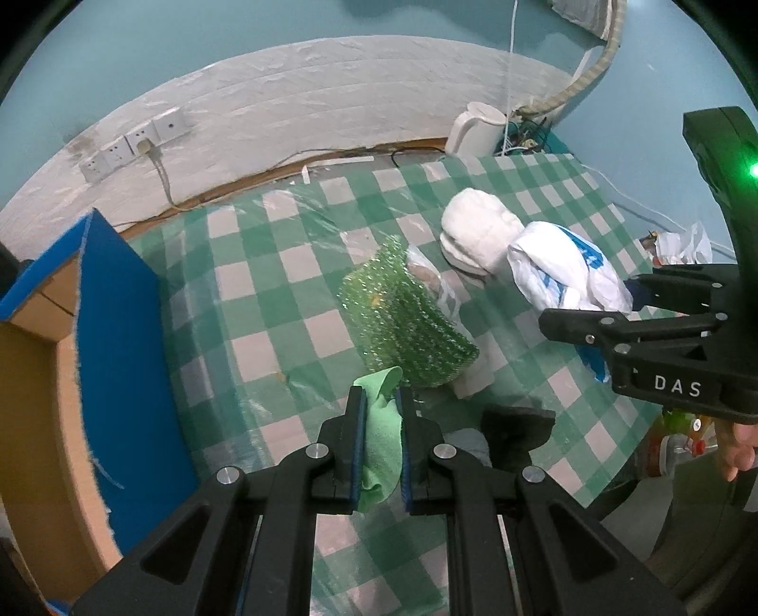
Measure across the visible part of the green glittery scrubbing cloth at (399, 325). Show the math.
Real span: about 10.4 cm
Edges: (358, 267), (441, 384)
Apparent span = sqrt((441 - 358)^2 + (384 - 267)^2) = 143 px
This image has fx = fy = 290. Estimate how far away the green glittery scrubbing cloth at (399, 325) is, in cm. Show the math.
Distance = focal length * real span / apparent span = 290 * 10.4 / 143 = 21.1 cm
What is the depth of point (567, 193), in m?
0.337
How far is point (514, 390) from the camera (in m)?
0.230
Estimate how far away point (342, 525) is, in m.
0.164
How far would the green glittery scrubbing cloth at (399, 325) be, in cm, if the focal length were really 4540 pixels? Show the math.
Distance = focal length * real span / apparent span = 4540 * 10.4 / 143 = 330.2 cm
